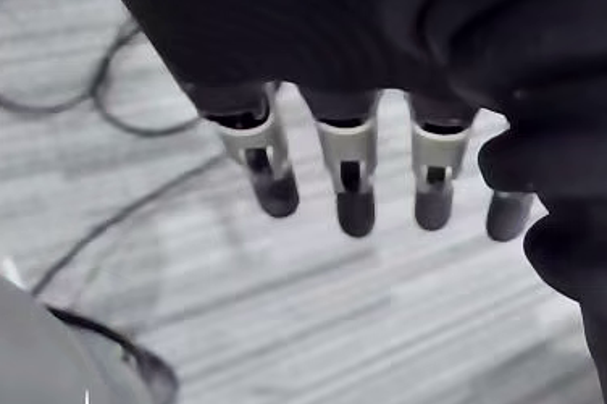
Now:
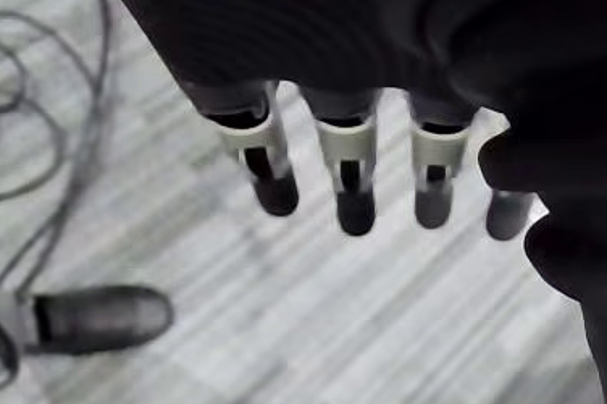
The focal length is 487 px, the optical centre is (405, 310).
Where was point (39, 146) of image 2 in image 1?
hidden
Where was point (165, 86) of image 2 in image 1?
hidden
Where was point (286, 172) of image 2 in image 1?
on the gripper
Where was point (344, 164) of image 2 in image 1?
on the gripper
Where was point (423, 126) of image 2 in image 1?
on the gripper
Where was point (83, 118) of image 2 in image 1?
out of view
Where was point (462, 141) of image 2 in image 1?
on the gripper
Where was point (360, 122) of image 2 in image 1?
on the gripper
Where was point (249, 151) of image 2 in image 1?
on the gripper
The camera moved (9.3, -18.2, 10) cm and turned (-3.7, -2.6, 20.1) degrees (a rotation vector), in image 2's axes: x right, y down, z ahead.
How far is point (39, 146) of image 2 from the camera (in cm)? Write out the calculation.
Same point in image 1: hidden, so can't triangulate
Depth ≈ 53.1 cm
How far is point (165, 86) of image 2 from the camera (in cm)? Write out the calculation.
Same point in image 1: hidden, so can't triangulate
Depth ≈ 58.3 cm
